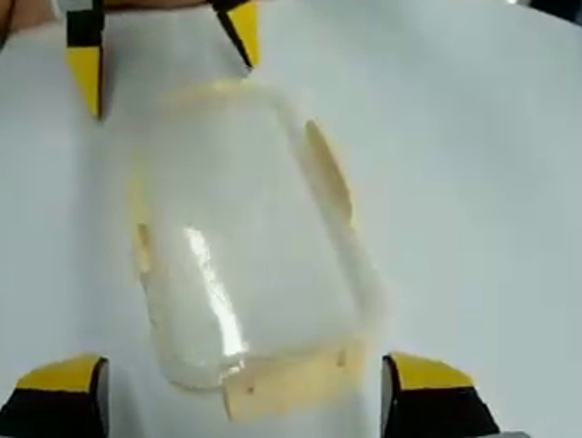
Question: How much further from the camera does the point at (186, 97) appear to be than the point at (194, 229), in mm? Leave out the unit.
Answer: 51

Question: How far is the point at (412, 322) from where the picture was taken, in mm? Leave out the unit.
Answer: 182

Question: From where this photo was taken, how far away is the point at (4, 74), in mm? Leave out the unit.
Answer: 227

